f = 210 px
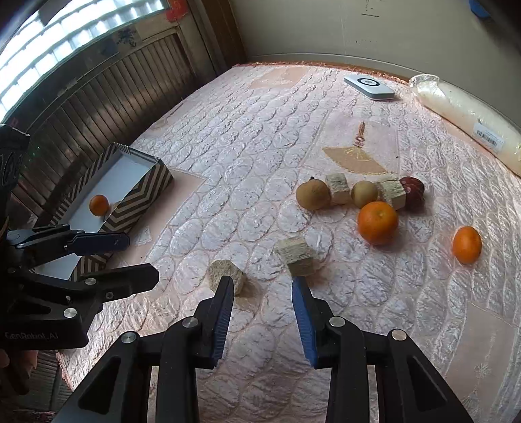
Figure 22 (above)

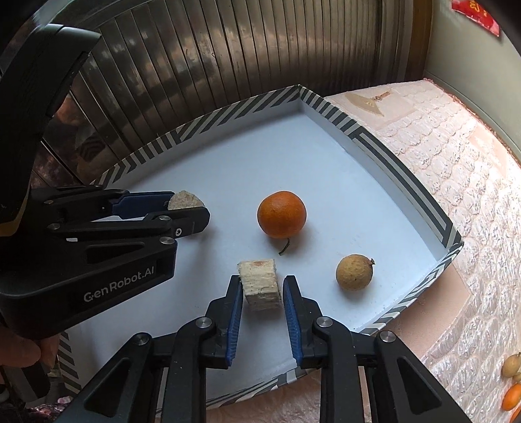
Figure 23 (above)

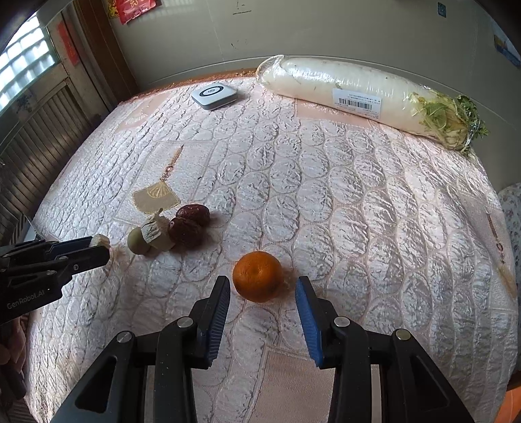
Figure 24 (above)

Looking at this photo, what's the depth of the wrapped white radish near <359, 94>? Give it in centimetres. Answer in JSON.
{"result_cm": 19.8}
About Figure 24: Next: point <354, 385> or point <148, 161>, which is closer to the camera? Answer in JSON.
{"result": "point <354, 385>"}
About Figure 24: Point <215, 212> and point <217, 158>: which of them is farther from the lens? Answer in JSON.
{"result": "point <217, 158>"}
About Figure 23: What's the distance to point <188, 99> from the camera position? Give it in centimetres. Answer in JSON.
{"result_cm": 27.4}
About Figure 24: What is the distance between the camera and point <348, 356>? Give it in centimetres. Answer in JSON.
{"result_cm": 5.3}
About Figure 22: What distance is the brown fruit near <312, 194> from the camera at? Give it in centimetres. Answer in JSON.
{"result_cm": 16.9}
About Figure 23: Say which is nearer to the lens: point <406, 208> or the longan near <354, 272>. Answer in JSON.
{"result": "longan near <354, 272>"}
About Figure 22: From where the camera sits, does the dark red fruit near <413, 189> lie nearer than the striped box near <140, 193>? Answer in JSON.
{"result": true}
